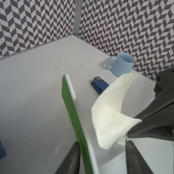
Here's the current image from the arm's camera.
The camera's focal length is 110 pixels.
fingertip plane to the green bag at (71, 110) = 16 millimeters.
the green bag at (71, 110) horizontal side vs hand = Left.
